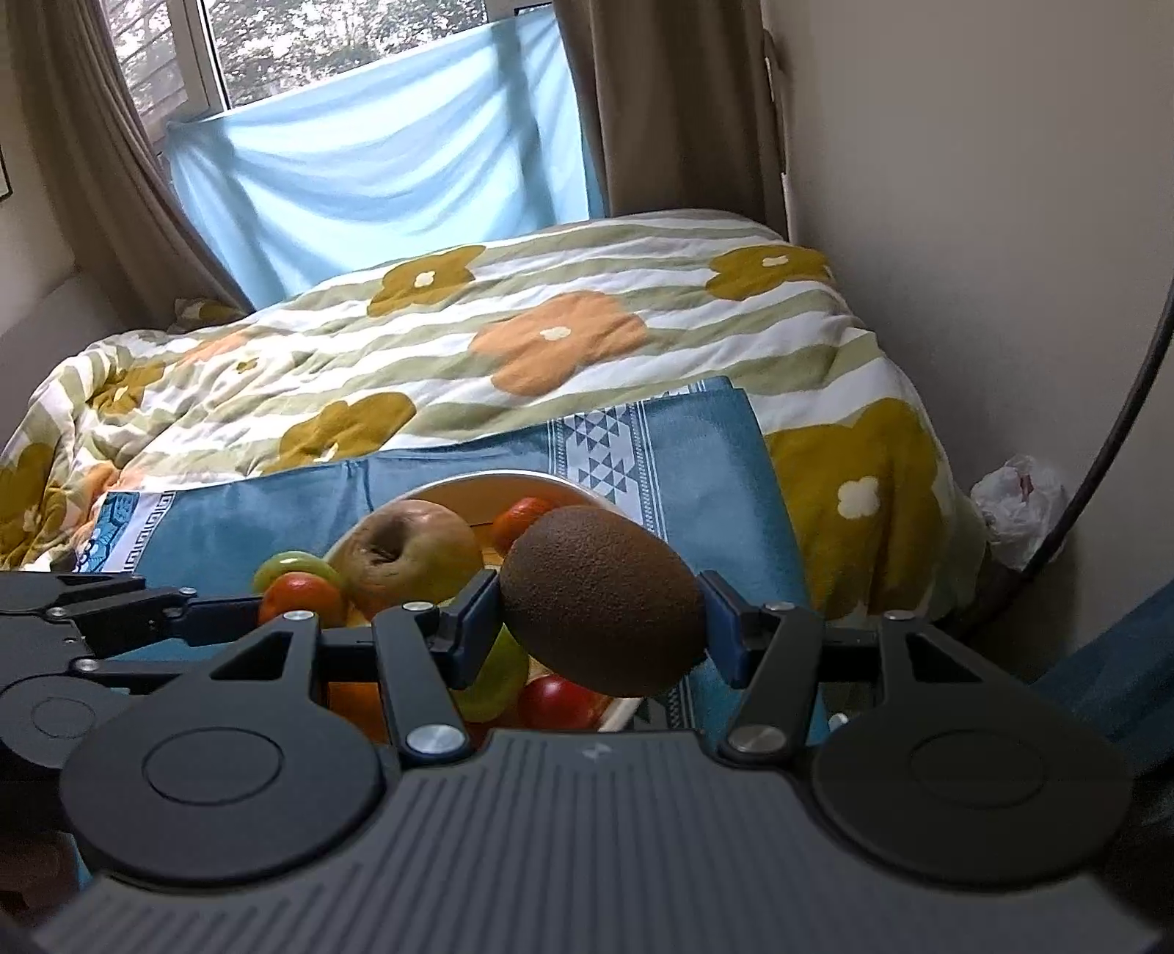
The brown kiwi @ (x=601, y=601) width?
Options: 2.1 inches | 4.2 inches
2.1 inches

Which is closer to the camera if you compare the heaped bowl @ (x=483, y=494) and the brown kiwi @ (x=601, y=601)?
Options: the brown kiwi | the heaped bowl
the brown kiwi

